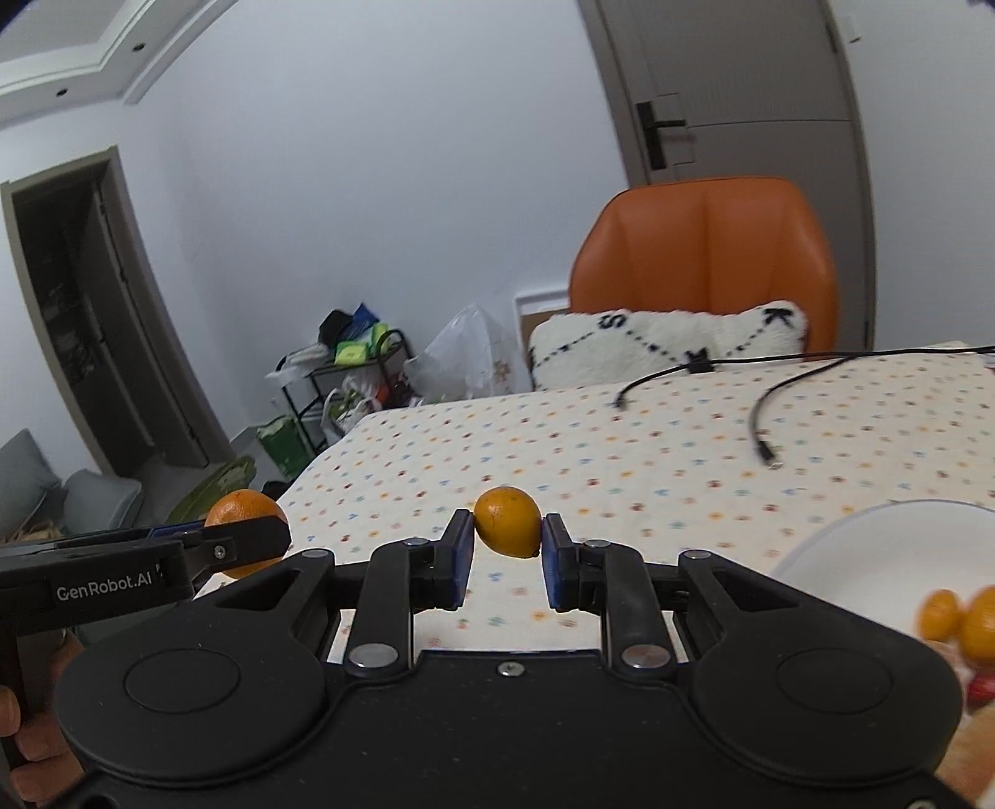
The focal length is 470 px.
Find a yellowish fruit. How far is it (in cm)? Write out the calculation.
Position in the image: (505, 515)
Opposite edges: (507, 486), (507, 556)
Size in the image = 556 - 486 = 70 px
True size ~ 2.1 cm
Depth = focal length * true size / size in the image = 470 * 2.1 / 70 = 14.1 cm
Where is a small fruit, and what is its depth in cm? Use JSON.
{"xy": [243, 504], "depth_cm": 17.9}
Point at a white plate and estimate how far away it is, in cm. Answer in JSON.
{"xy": [875, 563], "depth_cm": 16.6}
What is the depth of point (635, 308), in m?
0.794
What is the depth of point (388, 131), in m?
1.484
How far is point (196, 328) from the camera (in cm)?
221.0
